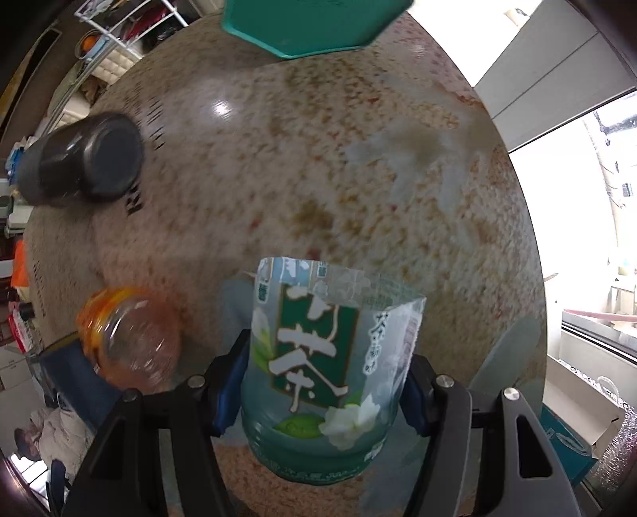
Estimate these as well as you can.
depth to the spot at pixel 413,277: 15.1cm
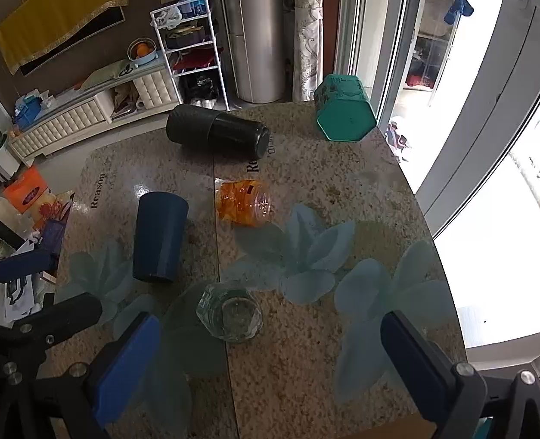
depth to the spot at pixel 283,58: 150.6cm
